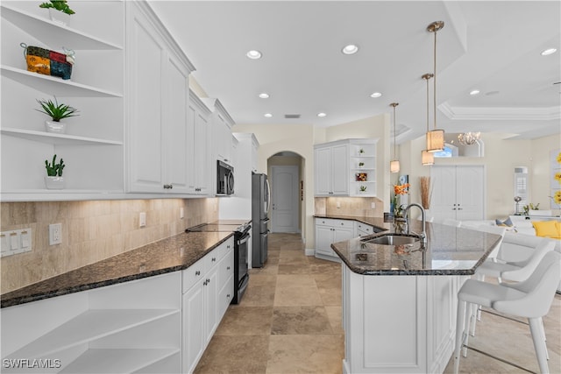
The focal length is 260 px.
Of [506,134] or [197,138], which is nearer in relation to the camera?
[197,138]

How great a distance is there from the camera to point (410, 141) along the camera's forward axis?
7520mm

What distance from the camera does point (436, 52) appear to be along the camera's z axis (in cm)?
274

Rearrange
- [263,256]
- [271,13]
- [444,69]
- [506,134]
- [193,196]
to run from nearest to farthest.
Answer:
1. [271,13]
2. [193,196]
3. [444,69]
4. [263,256]
5. [506,134]

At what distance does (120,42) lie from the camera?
1.53 metres

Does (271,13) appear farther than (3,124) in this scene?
Yes

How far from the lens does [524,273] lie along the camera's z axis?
2229 millimetres

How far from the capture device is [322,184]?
18.6 ft

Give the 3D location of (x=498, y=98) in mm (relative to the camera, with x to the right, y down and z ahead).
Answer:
(4142, -1683, 4879)

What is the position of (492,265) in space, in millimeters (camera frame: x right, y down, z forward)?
(1974, 736, 2393)

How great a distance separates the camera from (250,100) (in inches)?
167

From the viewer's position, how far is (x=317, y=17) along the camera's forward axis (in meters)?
2.22

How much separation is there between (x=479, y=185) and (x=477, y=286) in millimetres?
7308

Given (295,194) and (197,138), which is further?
(295,194)

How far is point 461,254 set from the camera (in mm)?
1850

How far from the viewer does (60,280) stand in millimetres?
1400

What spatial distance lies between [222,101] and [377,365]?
402cm

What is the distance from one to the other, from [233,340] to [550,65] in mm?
5262

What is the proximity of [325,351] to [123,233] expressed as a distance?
198cm

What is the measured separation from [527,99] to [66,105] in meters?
7.01

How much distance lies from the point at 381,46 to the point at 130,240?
302 centimetres

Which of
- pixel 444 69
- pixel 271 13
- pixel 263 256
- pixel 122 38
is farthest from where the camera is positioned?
pixel 263 256

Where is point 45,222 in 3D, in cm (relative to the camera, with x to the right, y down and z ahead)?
(-129, 20, 140)
